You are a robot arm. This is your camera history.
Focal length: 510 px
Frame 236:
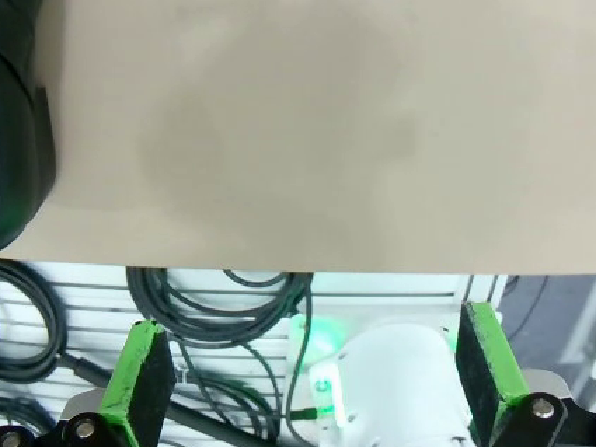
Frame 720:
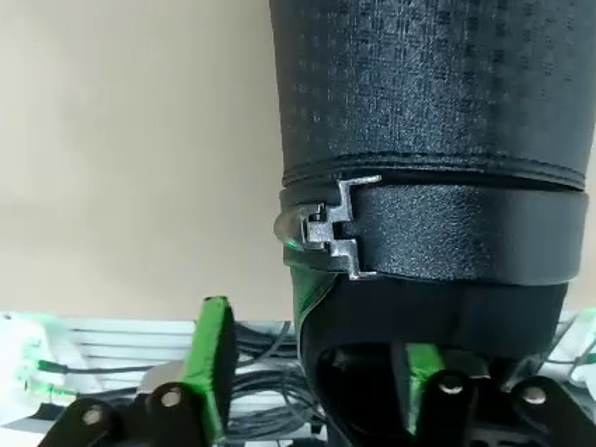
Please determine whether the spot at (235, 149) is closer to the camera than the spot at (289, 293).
Yes.
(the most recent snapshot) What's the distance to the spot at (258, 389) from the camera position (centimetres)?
56.8 cm.
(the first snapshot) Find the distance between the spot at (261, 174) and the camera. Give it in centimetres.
29.8 cm.
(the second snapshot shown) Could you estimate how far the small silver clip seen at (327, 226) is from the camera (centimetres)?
11.6 cm.
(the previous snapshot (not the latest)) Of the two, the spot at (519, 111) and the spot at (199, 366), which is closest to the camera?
The spot at (519, 111).
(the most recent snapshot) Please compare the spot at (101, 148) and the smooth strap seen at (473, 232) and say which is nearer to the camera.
The smooth strap seen at (473, 232).
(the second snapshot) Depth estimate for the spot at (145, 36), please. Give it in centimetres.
15.4 cm.
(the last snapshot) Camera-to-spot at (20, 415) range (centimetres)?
51.8 cm.
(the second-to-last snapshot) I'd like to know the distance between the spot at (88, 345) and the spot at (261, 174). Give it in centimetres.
36.1 cm.
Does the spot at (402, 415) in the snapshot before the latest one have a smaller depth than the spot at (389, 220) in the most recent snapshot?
No.
